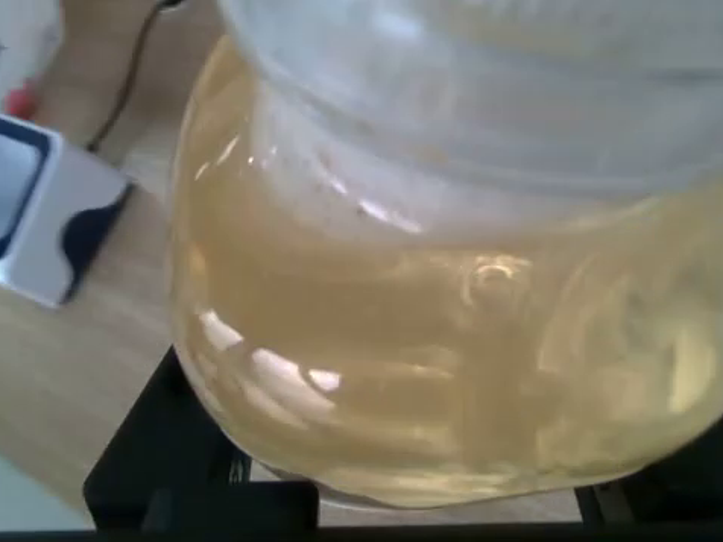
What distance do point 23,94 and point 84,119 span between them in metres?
0.050

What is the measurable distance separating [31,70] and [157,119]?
120 millimetres

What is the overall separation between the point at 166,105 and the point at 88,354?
0.210 metres

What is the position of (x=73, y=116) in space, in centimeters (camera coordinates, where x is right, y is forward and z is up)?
(-25.6, 43.5, 13.8)

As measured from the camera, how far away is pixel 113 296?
13.76 inches

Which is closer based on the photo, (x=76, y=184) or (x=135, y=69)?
(x=76, y=184)

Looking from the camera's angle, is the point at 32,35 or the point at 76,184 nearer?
the point at 76,184

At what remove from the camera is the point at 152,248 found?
35.7 cm

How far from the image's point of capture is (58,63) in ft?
1.531

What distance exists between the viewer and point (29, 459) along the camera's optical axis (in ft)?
1.045

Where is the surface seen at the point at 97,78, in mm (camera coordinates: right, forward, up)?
(-239, 445, 176)

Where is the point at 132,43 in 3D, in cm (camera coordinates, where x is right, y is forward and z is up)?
(-21.1, 45.2, 21.1)

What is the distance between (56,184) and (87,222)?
0.113 ft

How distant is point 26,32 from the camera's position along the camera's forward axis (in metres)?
0.398

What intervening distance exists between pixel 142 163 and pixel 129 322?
0.133 meters

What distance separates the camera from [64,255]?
0.339m

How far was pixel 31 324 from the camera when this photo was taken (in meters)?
0.359

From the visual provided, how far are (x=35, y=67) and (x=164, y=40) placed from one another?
11.0cm

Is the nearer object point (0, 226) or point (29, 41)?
point (0, 226)

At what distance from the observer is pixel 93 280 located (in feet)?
1.182

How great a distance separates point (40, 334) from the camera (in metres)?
0.354
